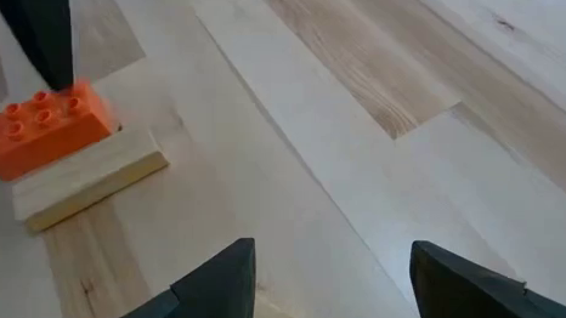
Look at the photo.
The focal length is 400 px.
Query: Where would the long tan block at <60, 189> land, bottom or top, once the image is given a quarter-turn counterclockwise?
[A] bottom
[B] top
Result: A
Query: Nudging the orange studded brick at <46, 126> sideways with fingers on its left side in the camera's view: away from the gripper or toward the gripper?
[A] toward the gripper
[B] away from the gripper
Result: A
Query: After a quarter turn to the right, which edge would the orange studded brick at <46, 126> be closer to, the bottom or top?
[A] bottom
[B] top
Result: B
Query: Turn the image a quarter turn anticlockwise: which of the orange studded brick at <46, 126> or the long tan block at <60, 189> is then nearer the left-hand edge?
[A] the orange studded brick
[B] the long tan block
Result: A
